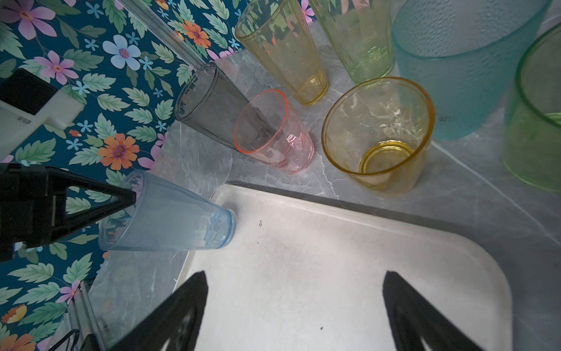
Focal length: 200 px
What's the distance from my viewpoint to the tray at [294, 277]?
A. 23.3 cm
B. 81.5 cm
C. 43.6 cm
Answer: A.
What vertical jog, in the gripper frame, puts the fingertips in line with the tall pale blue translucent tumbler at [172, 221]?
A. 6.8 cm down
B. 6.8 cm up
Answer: A.
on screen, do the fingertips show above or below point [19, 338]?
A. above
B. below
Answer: A.
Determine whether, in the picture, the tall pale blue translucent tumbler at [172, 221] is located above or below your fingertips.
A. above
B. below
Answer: A.
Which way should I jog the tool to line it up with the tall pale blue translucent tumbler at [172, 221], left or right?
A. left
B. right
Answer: A.
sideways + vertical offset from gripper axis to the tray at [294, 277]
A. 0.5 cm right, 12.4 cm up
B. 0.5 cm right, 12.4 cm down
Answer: B.
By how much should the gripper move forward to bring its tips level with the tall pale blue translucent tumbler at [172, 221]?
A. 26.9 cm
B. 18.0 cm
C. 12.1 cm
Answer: C.
